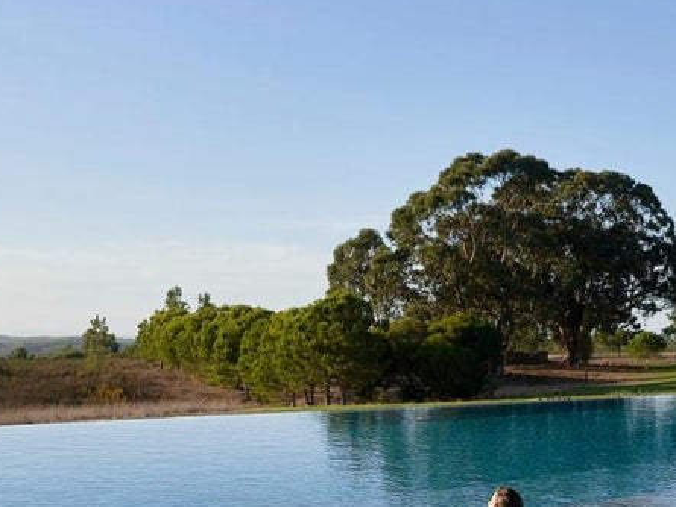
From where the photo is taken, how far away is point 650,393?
29730 mm

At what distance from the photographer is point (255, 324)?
36.1 meters

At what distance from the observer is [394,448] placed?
18.1 m

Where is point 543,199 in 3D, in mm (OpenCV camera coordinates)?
(8762, -2288, 46558)

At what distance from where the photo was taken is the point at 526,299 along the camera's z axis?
44.2m

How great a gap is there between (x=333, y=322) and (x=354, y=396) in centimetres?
277

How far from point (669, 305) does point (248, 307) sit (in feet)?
63.4

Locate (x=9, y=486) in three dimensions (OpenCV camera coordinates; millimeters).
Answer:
(-4151, 2964, 14421)

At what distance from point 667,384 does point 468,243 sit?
11.6 metres

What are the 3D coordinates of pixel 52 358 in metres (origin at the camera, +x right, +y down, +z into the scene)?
(-16.11, 5.98, 63.98)

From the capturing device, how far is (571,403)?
26126 mm

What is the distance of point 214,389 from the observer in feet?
140

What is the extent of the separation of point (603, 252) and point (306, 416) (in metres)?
25.4

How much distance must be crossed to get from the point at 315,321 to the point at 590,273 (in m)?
18.3

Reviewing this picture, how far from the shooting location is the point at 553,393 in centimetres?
3408

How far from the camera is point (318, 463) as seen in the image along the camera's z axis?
53.3ft

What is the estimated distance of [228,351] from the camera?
38.4 metres
